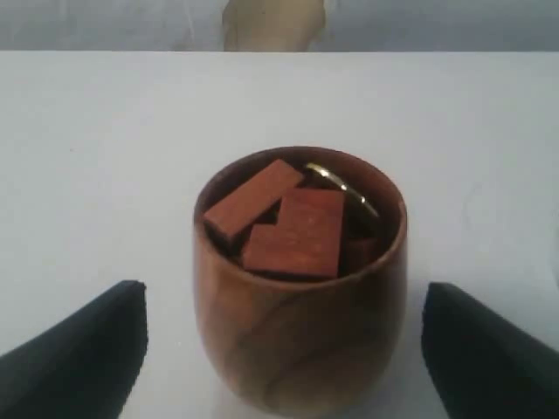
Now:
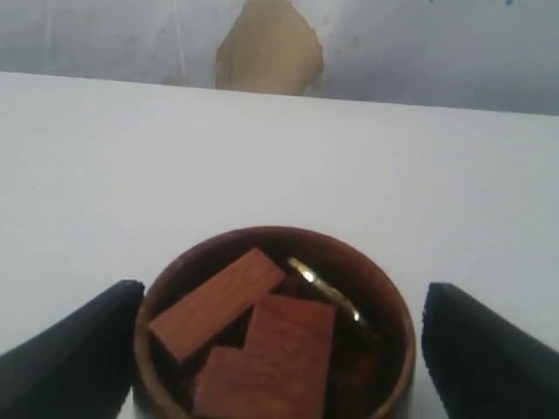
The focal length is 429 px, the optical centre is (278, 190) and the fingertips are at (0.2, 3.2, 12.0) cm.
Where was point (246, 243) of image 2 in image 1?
[272, 156]
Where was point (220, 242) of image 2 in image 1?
[249, 159]
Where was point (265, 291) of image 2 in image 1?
[290, 186]
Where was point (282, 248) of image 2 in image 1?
[300, 160]
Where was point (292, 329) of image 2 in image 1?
[312, 210]
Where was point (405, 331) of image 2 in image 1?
[399, 209]
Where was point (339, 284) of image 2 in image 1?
[346, 179]
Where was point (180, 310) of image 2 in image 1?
[225, 204]
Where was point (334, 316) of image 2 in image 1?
[344, 200]
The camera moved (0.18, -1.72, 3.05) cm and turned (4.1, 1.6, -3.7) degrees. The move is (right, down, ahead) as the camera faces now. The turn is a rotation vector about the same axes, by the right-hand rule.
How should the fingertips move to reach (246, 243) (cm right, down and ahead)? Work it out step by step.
Same point in image 1: (272, 156)
Lens distortion: small
Without the rotation = (272, 156) rotated by (-4.1, -1.6, 3.7) degrees = (261, 186)
Parallax in y = 186 − 243 = -57 px
Pixels from centre = 186 − 190 = -4 px
Depth = (focal length × move down − pixels from centre × move ahead) ÷ parallax = (429 × (-1.72) − (-4) × 3.05) ÷ (-57) = (-737.88 − (-12.2)) ÷ (-57) = -725.68 ÷ (-57) = 12.7 cm
Right of the camera = (x − centre x) × depth ÷ focal length = (246 − 278) × 12.7 ÷ 429 = -0.9 cm
Down from the camera = (y − centre y) × depth ÷ focal length = (243 − 190) × 12.7 ÷ 429 = 1.6 cm
Offset = (right, down, depth) − fingertips = (-0.9, 1.6, 12.7) − (0.2, 3.2, 12.0) = (-1.1, -1.6, 0.7) cm
Would the fingertips close on that exact spot? maybe
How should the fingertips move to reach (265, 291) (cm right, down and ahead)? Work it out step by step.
Same point in image 1: (290, 186)
Lens distortion: small
Without the rotation = (290, 186) rotated by (-4.1, -1.6, 3.7) degrees = (277, 217)
Parallax in y = 217 − 291 = -74 px
Pixels from centre = 217 − 190 = 27 px
Depth = (focal length × move down − pixels from centre × move ahead) ÷ parallax = (429 × (-1.72) − 27 × 3.05) ÷ (-74) = (-737.88 − 82.35) ÷ (-74) = -820.23 ÷ (-74) = 11.1 cm
Right of the camera = (x − centre x) × depth ÷ focal length = (265 − 278) × 11.1 ÷ 429 = -0.3 cm
Down from the camera = (y − centre y) × depth ÷ focal length = (291 − 190) × 11.1 ÷ 429 = 2.6 cm
Offset = (right, down, depth) − fingertips = (-0.3, 2.6, 11.1) − (0.2, 3.2, 12.0) = (-0.5, -0.6, -0.9) cm
Would the fingertips close on that exact spot? yes
